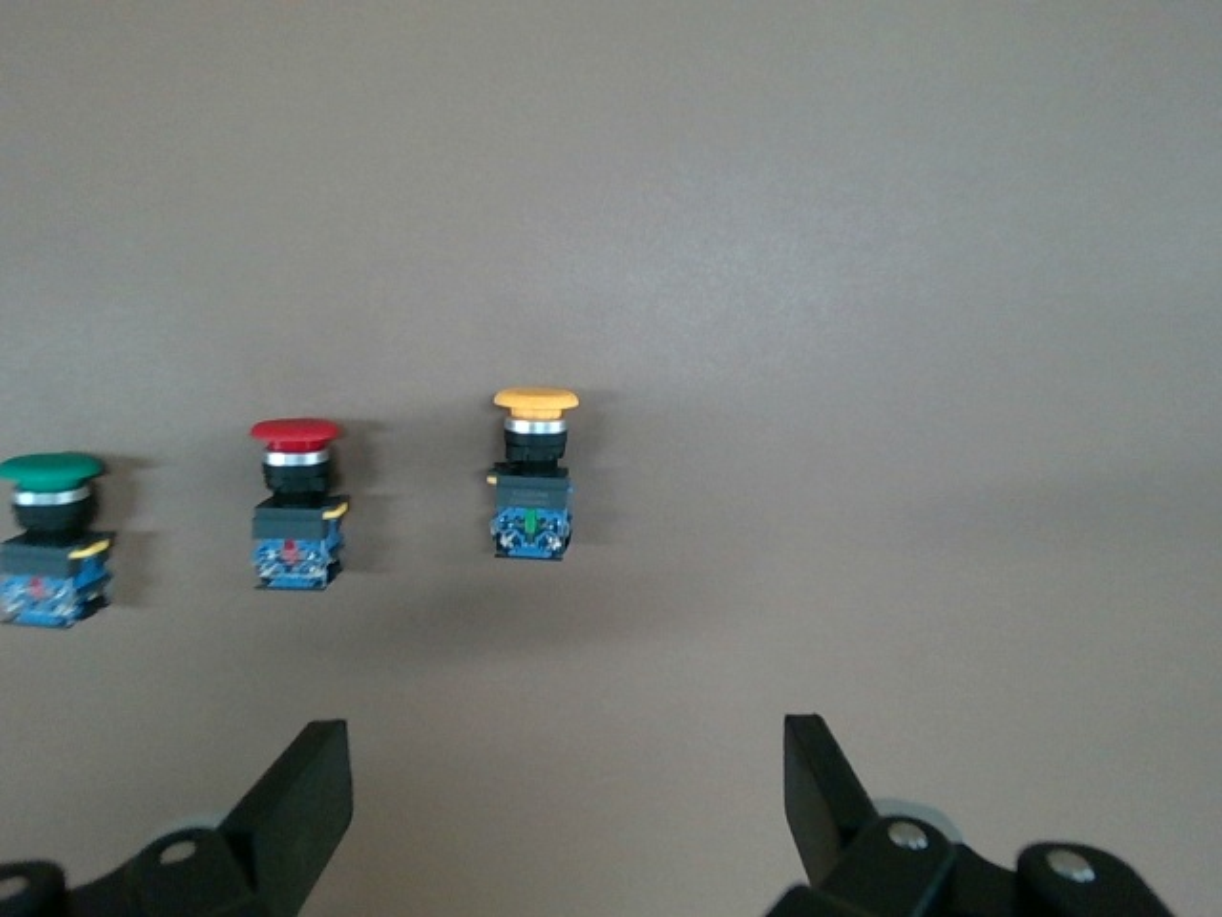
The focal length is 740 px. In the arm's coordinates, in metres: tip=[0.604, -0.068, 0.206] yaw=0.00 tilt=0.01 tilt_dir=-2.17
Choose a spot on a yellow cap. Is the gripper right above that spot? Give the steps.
Yellow cap: pixel (527, 402)
Spot straight below the gripper: (591, 528)
Error right in the image ≈ -0.028 m
Error up in the image ≈ 0.065 m
Image right, in the arm's axes = (cos(yaw), sin(yaw)) = (cos(0.00), sin(0.00)) = (1.000, 0.000)
Image up, in the arm's axes = (-sin(yaw), cos(yaw)) = (0.000, 1.000)
Move = error right · image right + error up · image up = -0.028 · (1.000, 0.000) + 0.065 · (0.000, 1.000) = (-0.028, 0.065) m
Target = tip + move = (0.604, -0.068) + (-0.028, 0.065) = (0.576, -0.003) m
Length of the move = √((-0.028)² + 0.065²) = 0.071 m
Lined up (within 0.02 m)? 0.071 ≥ 0.02, so no
